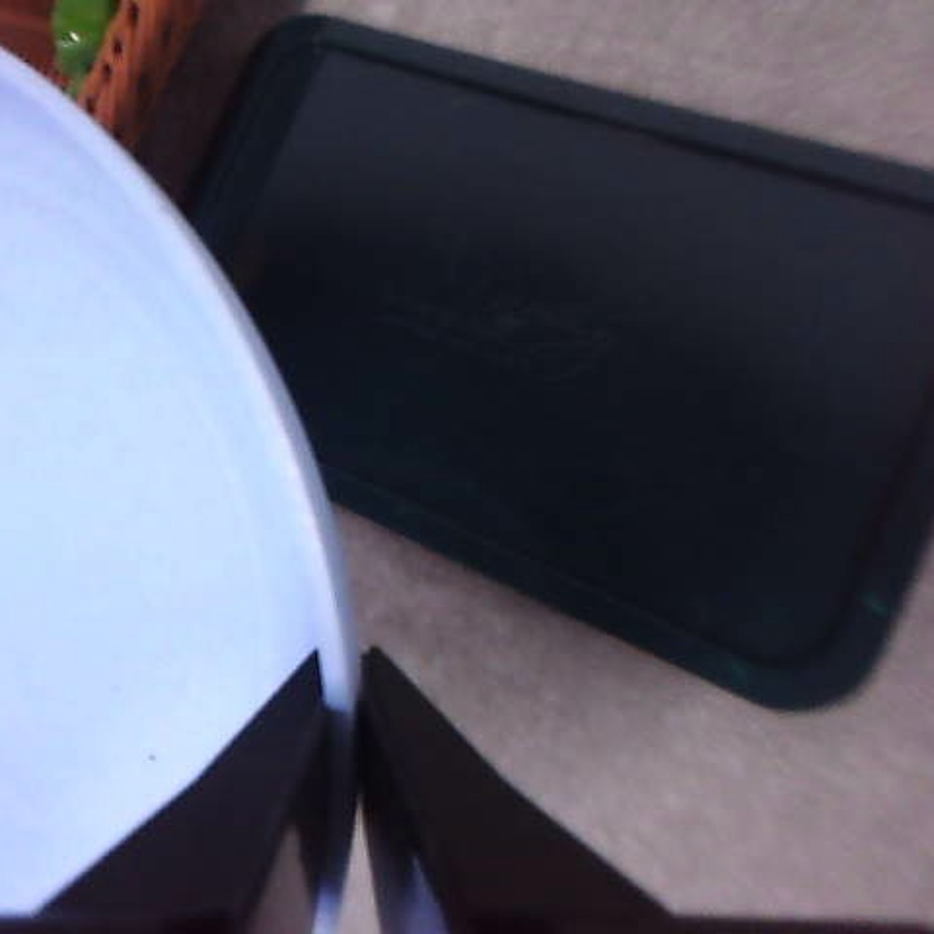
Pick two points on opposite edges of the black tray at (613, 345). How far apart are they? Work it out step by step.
True size ≈ 16.3 cm
Edge pixels: (508, 580), (632, 98)
Size in the image = sqrt((632 - 508)^2 + (580 - 98)^2) = 498 px
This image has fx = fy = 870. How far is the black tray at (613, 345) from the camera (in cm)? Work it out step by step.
Depth = focal length * true size / size in the image = 870 * 16.3 / 498 = 28.5 cm
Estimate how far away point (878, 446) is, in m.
0.252
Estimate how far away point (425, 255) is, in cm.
30.3
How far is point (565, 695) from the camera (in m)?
0.269
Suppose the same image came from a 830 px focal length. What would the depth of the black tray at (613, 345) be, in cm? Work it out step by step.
Depth = focal length * true size / size in the image = 830 * 16.3 / 498 = 27.2 cm
